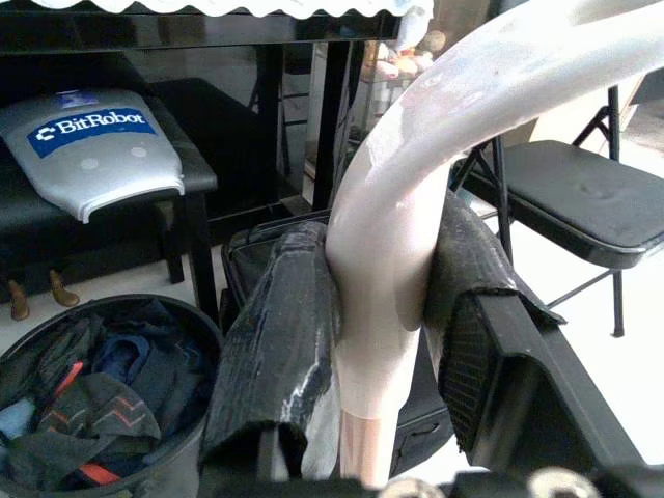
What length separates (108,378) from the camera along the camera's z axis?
501 millimetres

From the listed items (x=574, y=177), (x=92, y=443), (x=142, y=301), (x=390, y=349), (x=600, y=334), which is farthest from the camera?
(x=600, y=334)

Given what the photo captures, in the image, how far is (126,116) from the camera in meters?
0.56

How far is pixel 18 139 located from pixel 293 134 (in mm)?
613

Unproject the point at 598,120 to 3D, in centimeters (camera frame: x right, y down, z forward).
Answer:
(60.7, -28.0, 96.0)

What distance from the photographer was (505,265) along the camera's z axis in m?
0.07

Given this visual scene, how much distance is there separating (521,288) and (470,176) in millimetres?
810

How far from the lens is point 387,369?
3.79 inches

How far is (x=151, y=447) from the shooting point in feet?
1.55

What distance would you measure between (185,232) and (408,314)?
0.59 meters

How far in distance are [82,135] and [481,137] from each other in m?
0.58

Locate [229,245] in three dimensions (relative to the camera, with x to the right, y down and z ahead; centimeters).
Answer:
(-20.2, 0.6, 80.0)

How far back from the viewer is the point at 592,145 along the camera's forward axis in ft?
3.37

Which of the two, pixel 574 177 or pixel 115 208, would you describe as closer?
pixel 115 208

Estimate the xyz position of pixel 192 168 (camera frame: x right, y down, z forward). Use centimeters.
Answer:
(-19.5, -10.1, 56.9)

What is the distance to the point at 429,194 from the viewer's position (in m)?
0.07

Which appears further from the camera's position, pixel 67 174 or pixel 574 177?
pixel 574 177

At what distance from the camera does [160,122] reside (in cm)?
62.1

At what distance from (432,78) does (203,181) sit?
0.54m

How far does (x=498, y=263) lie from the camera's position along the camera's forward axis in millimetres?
68

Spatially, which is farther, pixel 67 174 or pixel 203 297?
pixel 203 297

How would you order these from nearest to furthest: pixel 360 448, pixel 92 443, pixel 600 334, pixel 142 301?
pixel 360 448 → pixel 92 443 → pixel 142 301 → pixel 600 334

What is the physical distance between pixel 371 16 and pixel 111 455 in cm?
66.9
